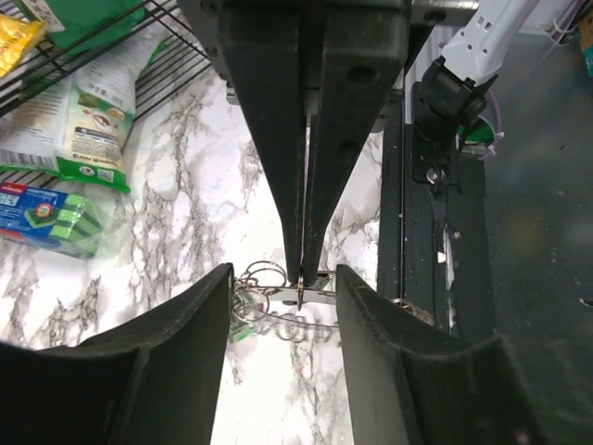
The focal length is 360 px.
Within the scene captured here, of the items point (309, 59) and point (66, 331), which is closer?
point (309, 59)

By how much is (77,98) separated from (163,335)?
1.688ft

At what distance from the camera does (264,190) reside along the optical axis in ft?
1.80

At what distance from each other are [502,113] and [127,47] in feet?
2.01

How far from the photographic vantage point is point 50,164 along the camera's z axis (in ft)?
1.58

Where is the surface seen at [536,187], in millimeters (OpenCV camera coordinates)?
(374, -62, 567)

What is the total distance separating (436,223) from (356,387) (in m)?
0.48

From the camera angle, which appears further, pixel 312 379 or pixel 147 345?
pixel 312 379

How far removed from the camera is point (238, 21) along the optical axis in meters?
0.09

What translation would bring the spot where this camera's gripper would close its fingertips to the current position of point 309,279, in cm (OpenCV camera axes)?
(1.2, 0.7, 2.6)

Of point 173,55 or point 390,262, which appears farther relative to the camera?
point 173,55

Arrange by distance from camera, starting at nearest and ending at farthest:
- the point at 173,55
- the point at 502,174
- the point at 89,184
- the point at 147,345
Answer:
the point at 147,345
the point at 89,184
the point at 502,174
the point at 173,55

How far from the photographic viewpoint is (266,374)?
452 millimetres

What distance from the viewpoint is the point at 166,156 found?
0.57 metres

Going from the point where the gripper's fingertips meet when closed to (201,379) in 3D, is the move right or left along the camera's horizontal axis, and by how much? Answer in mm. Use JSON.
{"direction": "left", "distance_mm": 21}

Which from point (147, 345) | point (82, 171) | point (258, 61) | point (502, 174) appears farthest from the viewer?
point (502, 174)

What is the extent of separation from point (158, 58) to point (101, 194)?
0.27 m

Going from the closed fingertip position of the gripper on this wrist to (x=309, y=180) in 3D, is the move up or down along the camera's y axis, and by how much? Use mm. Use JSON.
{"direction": "up", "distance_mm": 36}

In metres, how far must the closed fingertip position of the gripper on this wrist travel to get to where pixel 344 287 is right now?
0.03

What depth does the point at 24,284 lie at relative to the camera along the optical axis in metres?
0.48

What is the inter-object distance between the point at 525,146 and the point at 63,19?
0.68 metres

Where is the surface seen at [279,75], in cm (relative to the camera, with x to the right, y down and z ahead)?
(-0.5, -4.2, 10.1)

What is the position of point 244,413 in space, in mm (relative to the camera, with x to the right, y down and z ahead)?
(-66, 224, 434)

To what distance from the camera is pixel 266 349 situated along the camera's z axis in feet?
1.52

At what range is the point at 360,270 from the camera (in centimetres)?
50.8

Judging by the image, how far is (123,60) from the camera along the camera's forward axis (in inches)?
20.25

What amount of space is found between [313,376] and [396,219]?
0.829 ft
